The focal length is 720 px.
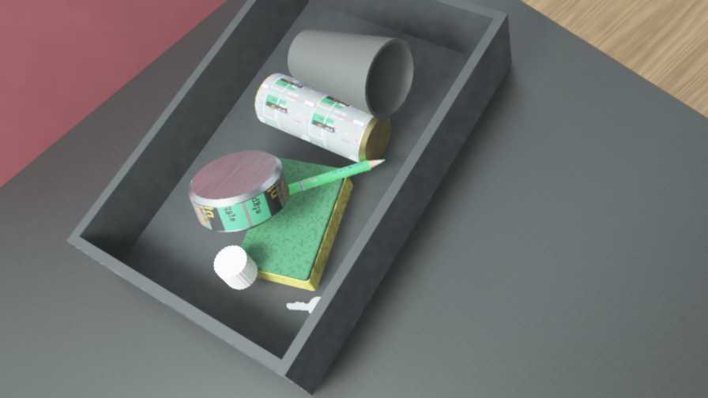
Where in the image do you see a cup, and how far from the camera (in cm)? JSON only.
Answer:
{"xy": [350, 68], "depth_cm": 63.4}

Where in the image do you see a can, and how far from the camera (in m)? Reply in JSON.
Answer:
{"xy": [239, 191], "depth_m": 0.605}

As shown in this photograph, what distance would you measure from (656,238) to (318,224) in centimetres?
29.4

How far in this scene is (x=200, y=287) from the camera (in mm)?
699

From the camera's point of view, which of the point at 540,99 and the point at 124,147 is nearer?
the point at 540,99

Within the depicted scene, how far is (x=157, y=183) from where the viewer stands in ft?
2.410

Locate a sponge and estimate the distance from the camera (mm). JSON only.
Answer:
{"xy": [299, 229], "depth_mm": 664}

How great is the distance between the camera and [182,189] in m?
0.756

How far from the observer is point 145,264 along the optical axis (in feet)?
2.382

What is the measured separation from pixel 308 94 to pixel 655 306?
14.28 inches

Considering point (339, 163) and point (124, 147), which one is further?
point (124, 147)

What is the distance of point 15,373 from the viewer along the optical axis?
0.710m

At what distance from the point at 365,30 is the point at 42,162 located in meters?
0.397

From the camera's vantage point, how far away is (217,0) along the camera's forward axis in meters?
1.278

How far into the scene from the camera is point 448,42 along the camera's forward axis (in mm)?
744

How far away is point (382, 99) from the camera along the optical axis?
2.246 ft

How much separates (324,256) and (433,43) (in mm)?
261

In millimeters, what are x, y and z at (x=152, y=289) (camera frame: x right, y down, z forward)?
(-175, 79, 627)

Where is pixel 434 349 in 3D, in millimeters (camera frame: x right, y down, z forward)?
(69, 129, 620)

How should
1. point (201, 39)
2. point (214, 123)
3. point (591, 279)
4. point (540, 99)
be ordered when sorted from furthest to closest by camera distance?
point (201, 39) → point (214, 123) → point (540, 99) → point (591, 279)
